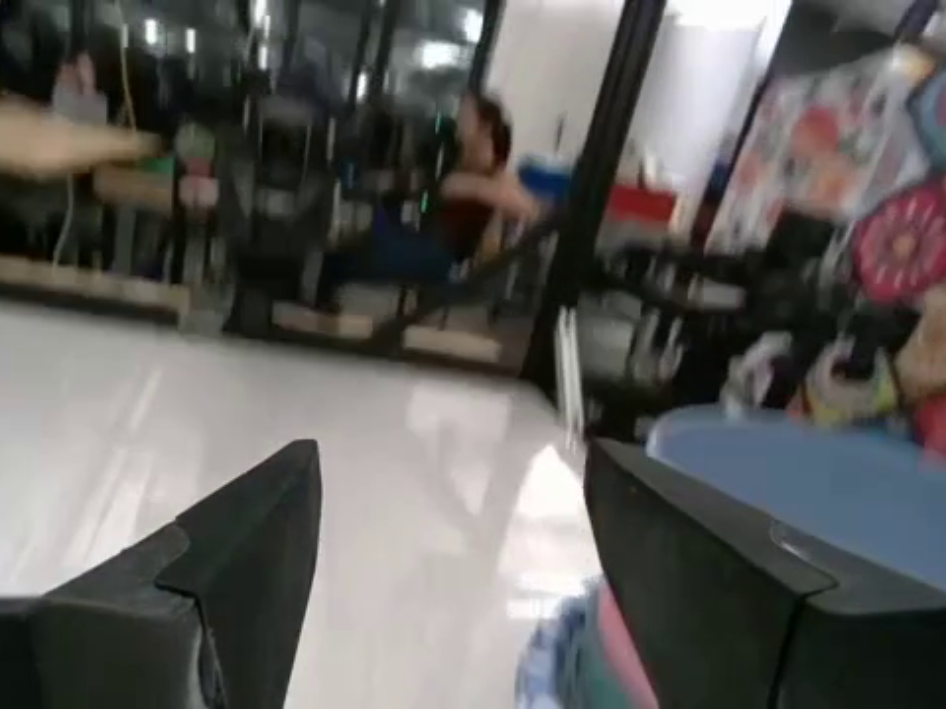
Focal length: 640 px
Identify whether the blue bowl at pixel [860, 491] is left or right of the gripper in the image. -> right
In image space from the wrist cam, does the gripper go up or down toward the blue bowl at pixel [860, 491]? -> down
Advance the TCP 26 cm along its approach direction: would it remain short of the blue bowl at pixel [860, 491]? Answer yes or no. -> No
